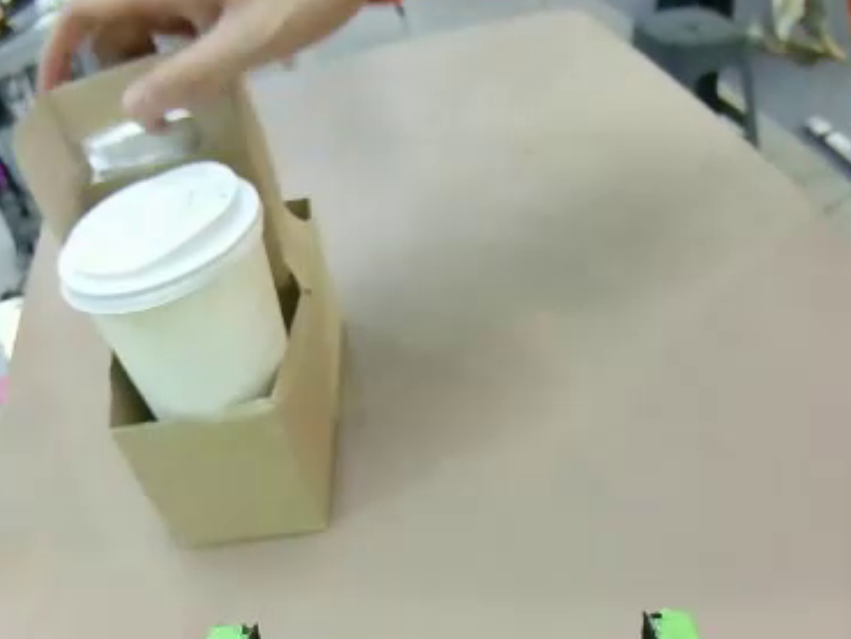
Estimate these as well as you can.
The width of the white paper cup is 7.7 cm.
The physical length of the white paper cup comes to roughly 10.8 cm.
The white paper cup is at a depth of 31.4 cm.
